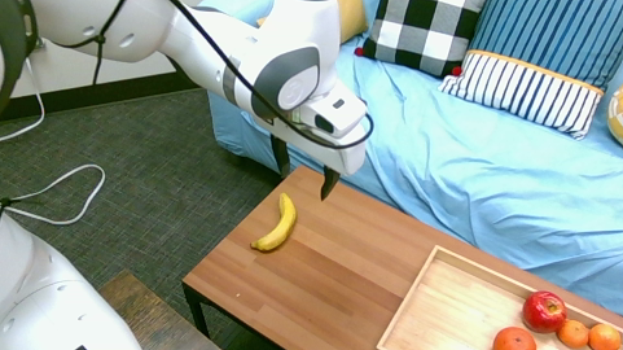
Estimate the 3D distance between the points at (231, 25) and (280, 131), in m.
0.220
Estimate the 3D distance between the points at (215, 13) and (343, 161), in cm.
27.1
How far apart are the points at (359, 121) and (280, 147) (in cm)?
16.9
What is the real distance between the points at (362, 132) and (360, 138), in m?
0.008
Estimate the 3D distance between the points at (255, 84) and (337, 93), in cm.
16.5
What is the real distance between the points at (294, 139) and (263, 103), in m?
0.202
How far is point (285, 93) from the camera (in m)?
0.617
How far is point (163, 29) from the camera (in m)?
0.421
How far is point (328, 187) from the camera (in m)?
0.847
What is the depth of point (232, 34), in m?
0.632
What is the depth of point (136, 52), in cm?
42.7
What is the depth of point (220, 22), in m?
0.647
